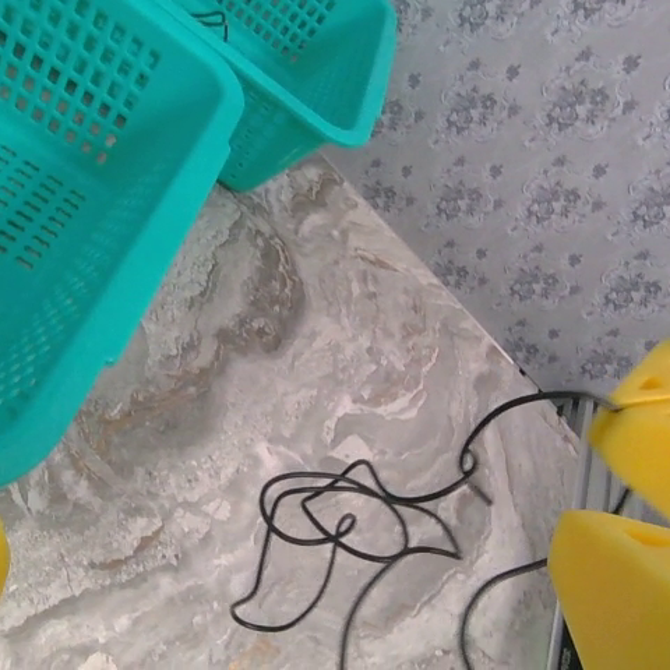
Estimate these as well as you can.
* **the teal basket at x=77, y=119 distance along gripper axis (centimeters):** 27
* **wrist-cam TCP alignment to the teal basket at x=77, y=119 (centimeters; use signs: + is right and down):** [-12, -5]
